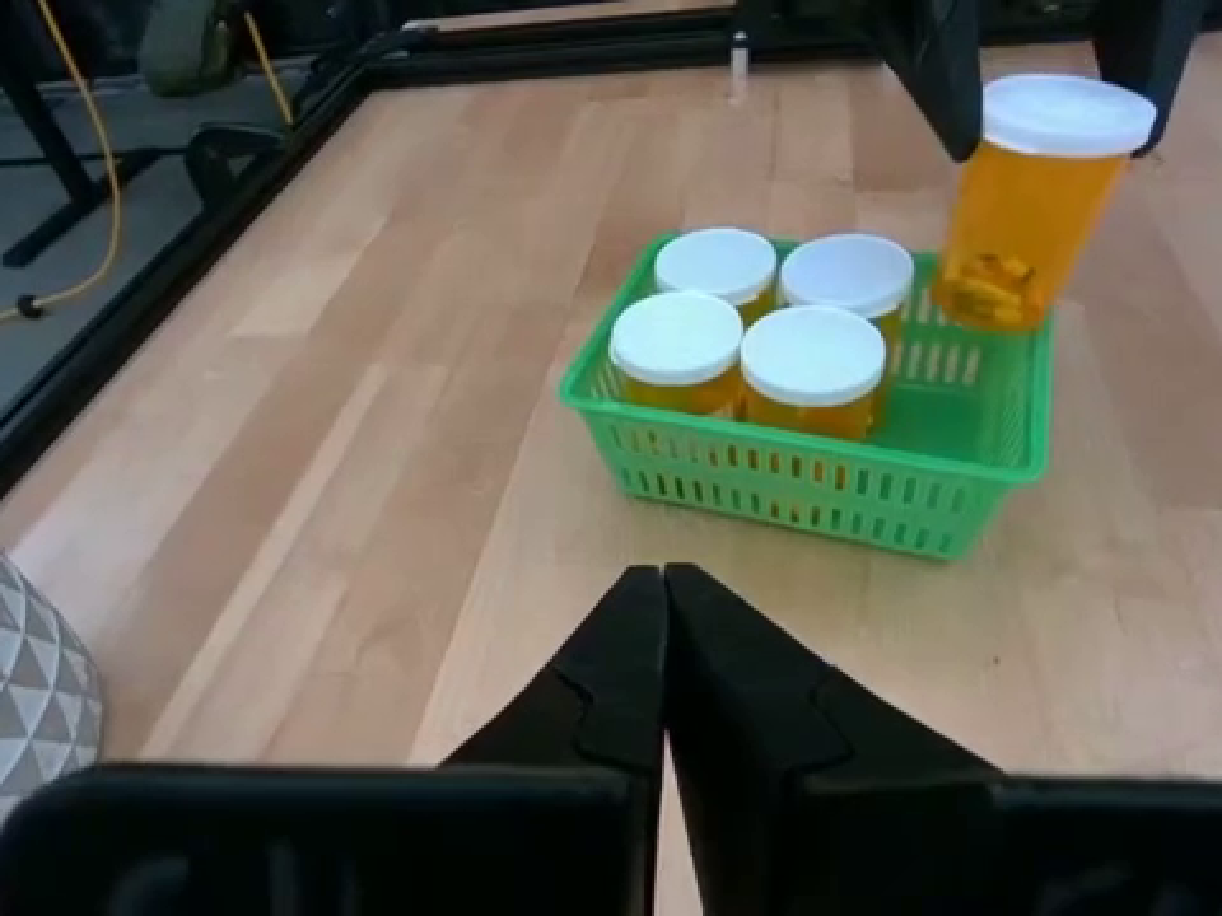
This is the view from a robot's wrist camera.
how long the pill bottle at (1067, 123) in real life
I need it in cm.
around 7.5 cm

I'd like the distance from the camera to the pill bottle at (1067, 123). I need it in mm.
around 227 mm

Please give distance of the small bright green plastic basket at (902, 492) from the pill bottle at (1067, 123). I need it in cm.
around 11.3 cm

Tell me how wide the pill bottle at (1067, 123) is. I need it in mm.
around 39 mm

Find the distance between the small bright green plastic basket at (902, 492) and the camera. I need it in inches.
around 10.0 in

